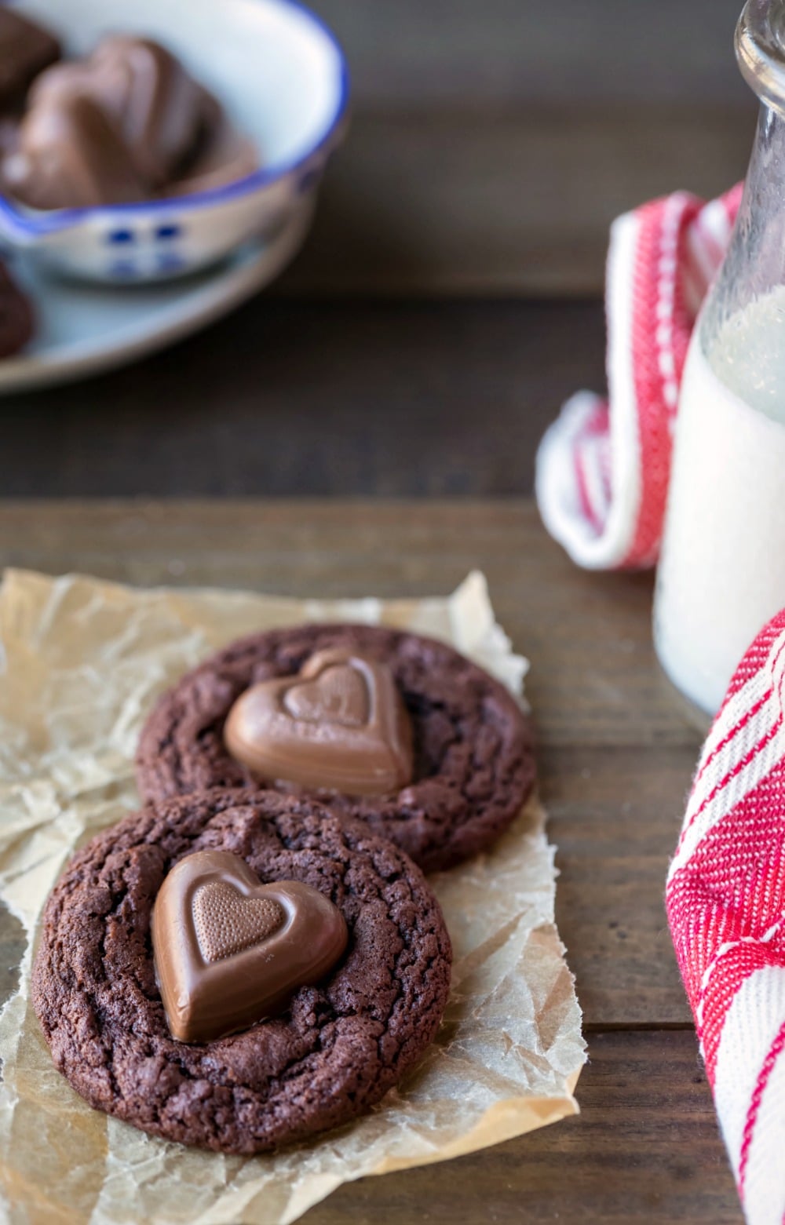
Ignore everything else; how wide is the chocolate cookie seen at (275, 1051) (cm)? ~7 centimeters
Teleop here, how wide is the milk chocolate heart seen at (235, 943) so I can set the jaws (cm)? ~3 centimeters
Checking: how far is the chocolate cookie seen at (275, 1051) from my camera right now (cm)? ~34 centimeters
